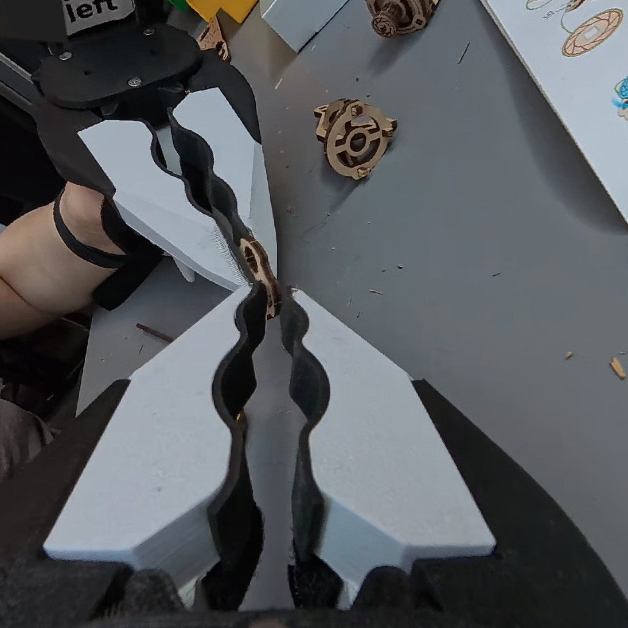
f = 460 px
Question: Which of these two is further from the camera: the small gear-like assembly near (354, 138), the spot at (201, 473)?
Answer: The more distant is the small gear-like assembly near (354, 138).

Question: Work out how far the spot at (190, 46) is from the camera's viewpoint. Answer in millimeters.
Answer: Roughly 211 mm.

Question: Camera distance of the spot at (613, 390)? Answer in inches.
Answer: Its depth is about 4.3 in.

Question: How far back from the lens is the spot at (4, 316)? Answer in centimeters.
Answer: Maybe 39.7 cm.

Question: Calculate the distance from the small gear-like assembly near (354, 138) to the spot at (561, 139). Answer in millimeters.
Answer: approx 82 mm

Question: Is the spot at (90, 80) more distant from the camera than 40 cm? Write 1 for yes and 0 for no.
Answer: 0

